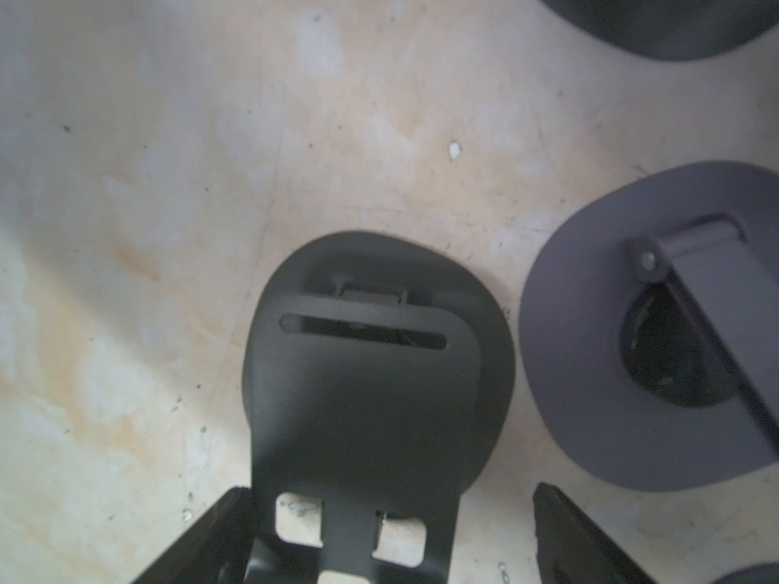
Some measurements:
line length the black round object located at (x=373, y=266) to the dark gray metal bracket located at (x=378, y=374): 1.1 inches
